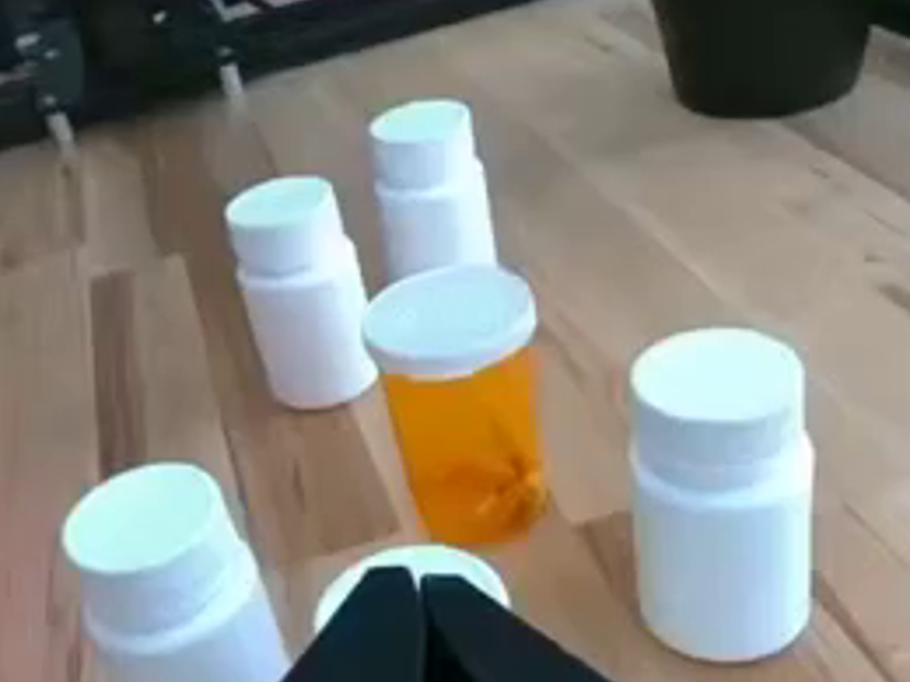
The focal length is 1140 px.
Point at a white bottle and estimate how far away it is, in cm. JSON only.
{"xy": [719, 445], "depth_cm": 23.2}
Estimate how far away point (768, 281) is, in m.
0.396
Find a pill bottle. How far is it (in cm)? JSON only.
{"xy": [456, 313], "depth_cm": 29.4}
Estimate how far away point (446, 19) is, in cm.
72.2
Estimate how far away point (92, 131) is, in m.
0.688
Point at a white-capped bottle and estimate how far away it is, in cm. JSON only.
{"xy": [432, 194], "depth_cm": 39.6}
